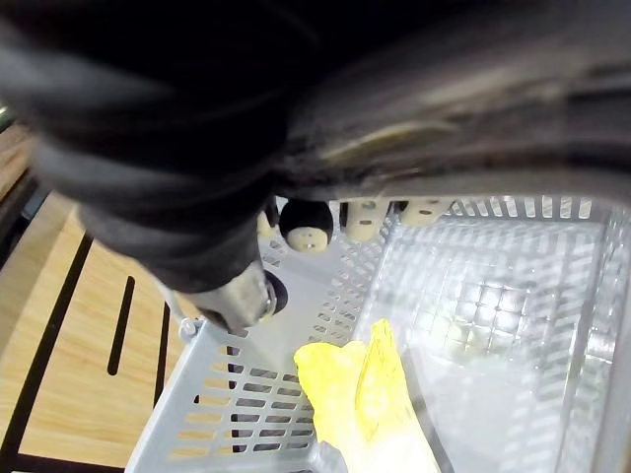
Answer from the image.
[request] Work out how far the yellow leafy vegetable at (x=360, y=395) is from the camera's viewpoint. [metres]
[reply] 0.247 m.
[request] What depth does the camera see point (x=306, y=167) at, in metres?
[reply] 0.070 m.
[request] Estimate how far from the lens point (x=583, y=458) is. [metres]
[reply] 0.174 m.
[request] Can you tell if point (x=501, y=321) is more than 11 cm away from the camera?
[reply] Yes.
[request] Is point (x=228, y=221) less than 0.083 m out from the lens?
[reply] Yes.
